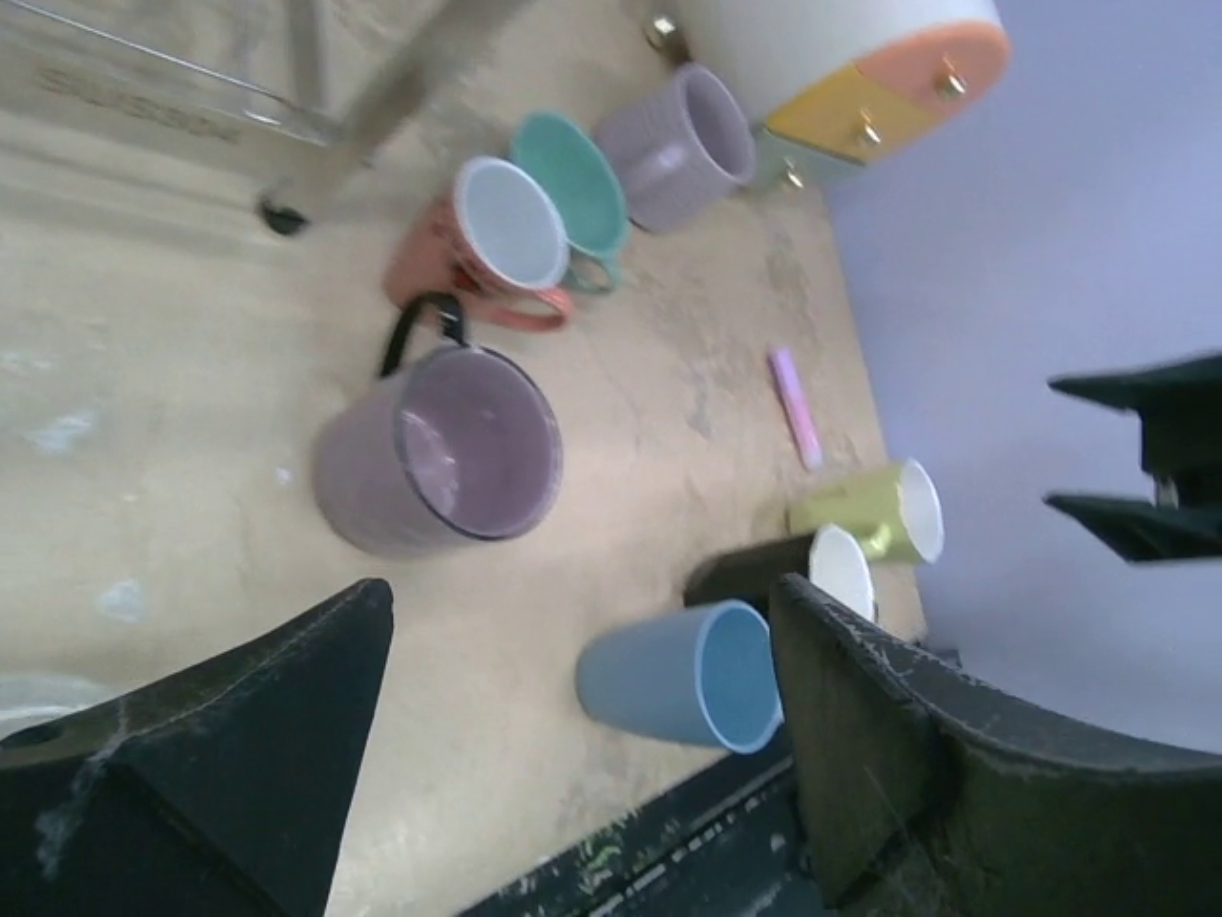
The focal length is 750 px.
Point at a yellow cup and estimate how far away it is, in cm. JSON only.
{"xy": [888, 505], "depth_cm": 58.6}
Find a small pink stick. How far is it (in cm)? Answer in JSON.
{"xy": [783, 362], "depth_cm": 69.8}
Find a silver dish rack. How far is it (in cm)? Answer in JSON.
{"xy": [128, 71], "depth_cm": 27.8}
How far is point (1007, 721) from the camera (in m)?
0.075
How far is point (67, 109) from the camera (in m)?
0.315
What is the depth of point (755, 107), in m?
0.591
